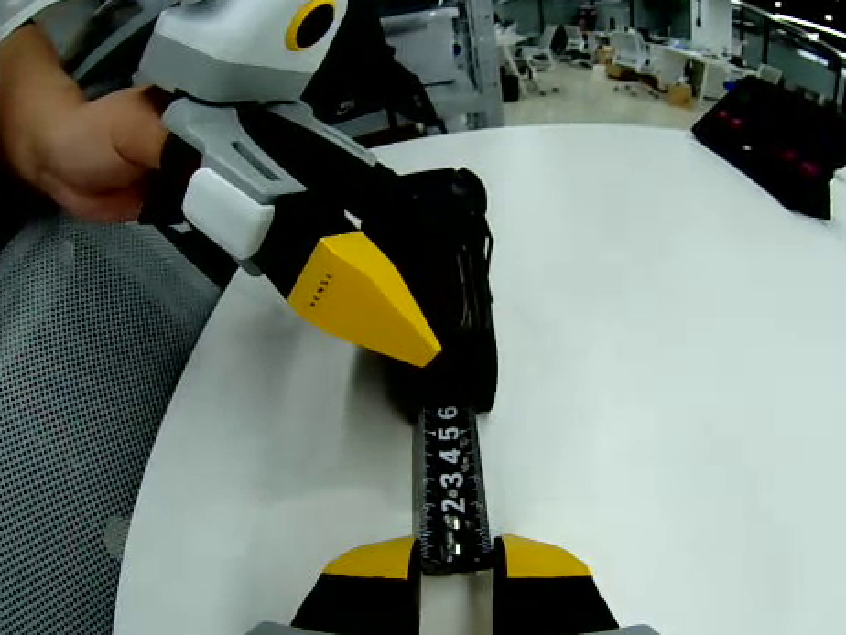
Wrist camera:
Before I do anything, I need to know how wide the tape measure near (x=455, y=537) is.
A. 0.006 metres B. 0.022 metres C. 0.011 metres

B

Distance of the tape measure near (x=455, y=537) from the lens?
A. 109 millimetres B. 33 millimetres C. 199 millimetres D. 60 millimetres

A

